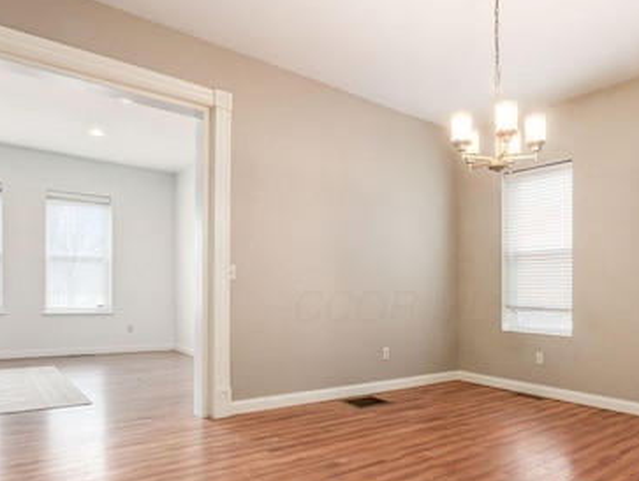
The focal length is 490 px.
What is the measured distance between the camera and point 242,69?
447 cm

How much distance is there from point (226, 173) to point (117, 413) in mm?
2191

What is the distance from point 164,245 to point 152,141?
2228 mm

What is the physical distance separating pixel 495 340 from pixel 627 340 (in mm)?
1493

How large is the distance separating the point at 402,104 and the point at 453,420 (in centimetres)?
323

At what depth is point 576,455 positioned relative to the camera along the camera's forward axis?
9.08 feet

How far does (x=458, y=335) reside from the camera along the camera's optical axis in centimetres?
558

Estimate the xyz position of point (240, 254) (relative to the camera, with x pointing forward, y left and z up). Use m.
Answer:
(4.31, 0.62, -0.14)

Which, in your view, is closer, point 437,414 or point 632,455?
point 632,455

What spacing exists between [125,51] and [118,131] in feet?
10.6

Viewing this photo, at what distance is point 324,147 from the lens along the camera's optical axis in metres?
4.87

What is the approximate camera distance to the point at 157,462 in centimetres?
302

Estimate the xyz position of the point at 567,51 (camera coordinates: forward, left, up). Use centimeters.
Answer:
(382, -196, 147)

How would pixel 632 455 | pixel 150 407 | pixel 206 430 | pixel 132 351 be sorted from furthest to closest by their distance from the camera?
pixel 132 351 → pixel 150 407 → pixel 206 430 → pixel 632 455

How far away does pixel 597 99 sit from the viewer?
4343 mm

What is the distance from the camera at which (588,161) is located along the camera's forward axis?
4331 mm

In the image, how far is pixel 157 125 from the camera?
6.71 meters

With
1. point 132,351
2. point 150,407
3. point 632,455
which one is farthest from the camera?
point 132,351

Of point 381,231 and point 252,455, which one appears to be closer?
point 252,455

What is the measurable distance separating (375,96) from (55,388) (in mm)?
4404

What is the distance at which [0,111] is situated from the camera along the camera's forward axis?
6581mm

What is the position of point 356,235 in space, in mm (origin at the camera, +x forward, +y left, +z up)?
(4982, -397, 33)

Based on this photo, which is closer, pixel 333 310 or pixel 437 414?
pixel 437 414
